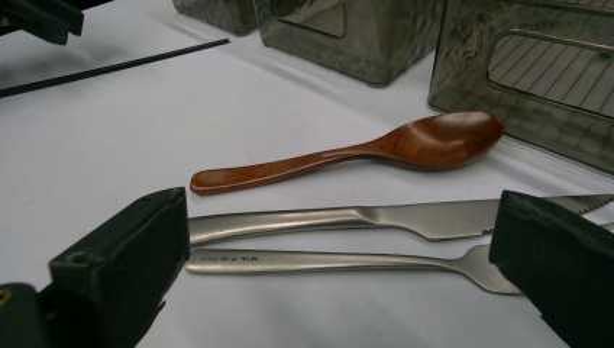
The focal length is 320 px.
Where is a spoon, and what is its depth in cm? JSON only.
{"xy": [442, 141], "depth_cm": 17.6}
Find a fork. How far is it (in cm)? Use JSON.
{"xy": [226, 261], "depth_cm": 15.3}
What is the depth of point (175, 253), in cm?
7.7
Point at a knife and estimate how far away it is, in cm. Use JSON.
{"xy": [443, 221], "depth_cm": 15.5}
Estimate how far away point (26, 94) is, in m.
0.307
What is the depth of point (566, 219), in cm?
6.5
